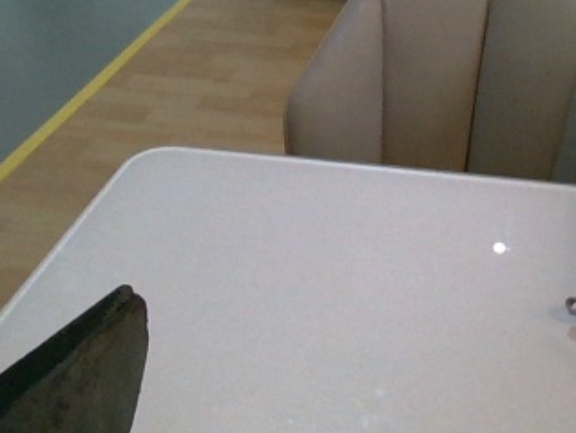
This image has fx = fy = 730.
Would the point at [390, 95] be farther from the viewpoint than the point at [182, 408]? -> yes
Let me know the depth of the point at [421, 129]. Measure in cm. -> 88.1
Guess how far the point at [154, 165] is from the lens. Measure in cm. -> 82.7
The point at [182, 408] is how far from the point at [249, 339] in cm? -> 8.0
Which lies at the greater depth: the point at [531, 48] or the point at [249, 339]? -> point at [531, 48]
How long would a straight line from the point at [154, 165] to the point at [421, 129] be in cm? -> 32.0
